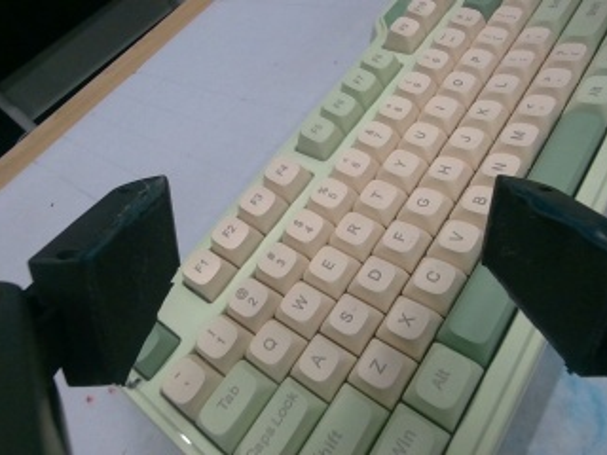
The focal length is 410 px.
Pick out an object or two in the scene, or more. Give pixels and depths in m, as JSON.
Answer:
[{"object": "keyboard", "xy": [382, 236], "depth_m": 0.166}]

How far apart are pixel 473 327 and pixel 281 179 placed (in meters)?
0.102

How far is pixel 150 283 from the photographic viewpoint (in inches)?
3.55

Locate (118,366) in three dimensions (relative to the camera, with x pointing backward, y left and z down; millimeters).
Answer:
(-76, 34, 26)

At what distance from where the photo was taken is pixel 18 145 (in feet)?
1.380

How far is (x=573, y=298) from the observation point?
0.076 m

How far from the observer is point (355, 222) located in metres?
0.170

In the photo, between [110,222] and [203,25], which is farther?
[203,25]

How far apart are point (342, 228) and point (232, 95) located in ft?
0.621

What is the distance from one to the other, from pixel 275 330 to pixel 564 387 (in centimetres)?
10.3

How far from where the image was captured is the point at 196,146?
0.292m

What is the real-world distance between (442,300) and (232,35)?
0.325 metres

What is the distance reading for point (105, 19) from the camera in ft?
5.168

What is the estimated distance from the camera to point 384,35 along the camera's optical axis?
0.769ft

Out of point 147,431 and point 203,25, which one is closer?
point 147,431

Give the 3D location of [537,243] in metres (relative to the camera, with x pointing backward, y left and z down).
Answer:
(-0.085, -0.049, 0.003)

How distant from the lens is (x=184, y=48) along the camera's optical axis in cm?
38.7

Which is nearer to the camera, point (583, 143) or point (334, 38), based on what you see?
point (583, 143)
